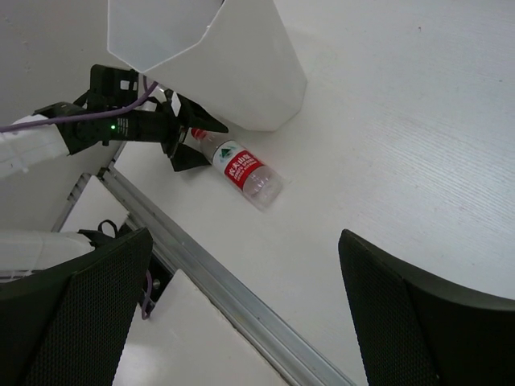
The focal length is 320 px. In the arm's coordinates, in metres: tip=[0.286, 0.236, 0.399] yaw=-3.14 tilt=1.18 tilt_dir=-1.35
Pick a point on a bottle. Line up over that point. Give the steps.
Bottle: pixel (260, 184)
Where the gripper would land: (371, 261)
Error right in the image ≈ -0.172 m
Error up in the image ≈ 0.133 m
Image right, in the arm's axes = (cos(yaw), sin(yaw)) = (cos(-3.14), sin(-3.14)) = (-1.000, -0.002)
Image up, in the arm's axes = (-sin(yaw), cos(yaw)) = (0.002, -1.000)
Move = error right × image right + error up × image up = -0.172 × (-1.000, -0.002) + 0.133 × (0.002, -1.000) = (0.172, -0.133) m
New position = tip + move = (0.286, 0.236) + (0.172, -0.133) = (0.458, 0.103) m
Length of the move = √(0.172² + (-0.133)²) = 0.217 m
Lined up already (within 0.02 m)? 0.217 ≥ 0.02, so no
